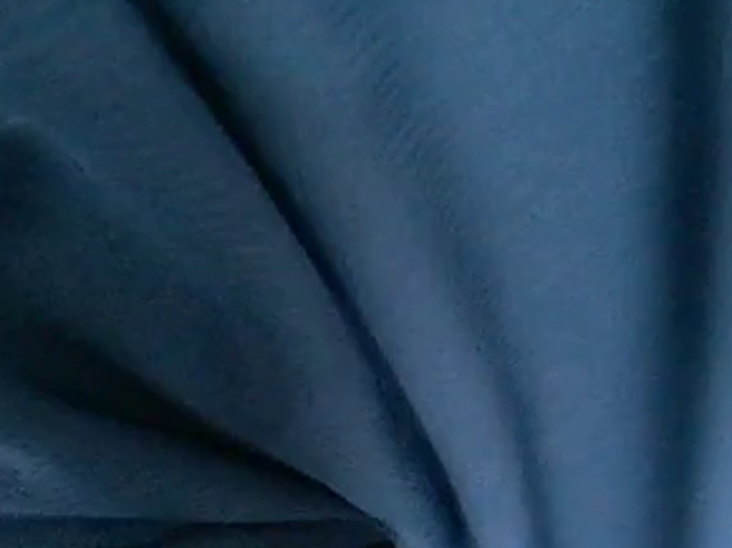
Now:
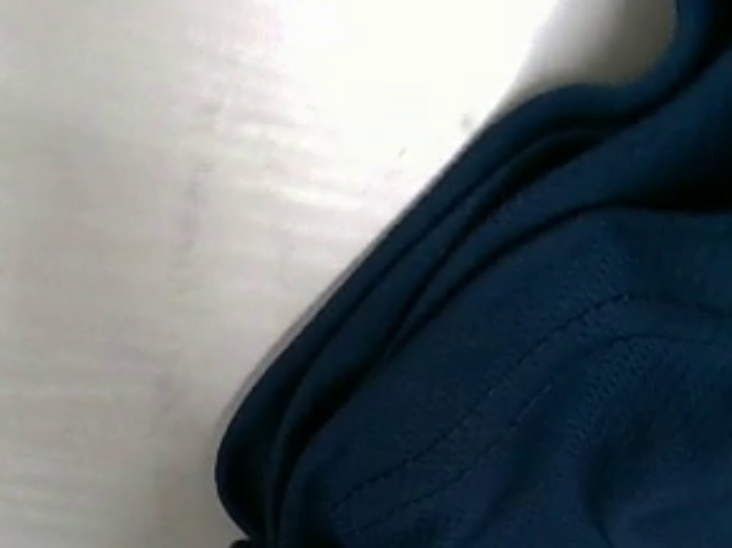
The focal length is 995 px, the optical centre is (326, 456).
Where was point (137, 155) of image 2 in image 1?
out of view
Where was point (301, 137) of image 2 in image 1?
out of view
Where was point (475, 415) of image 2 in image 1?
out of view
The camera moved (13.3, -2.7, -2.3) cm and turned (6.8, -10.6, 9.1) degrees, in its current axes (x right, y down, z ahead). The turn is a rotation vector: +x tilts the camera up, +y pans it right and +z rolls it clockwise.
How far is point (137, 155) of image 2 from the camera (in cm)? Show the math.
In image 1: out of view, so can't triangulate
Depth ≈ 11.0 cm
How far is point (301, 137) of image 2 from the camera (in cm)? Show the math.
In image 1: out of view, so can't triangulate
Depth ≈ 11.1 cm
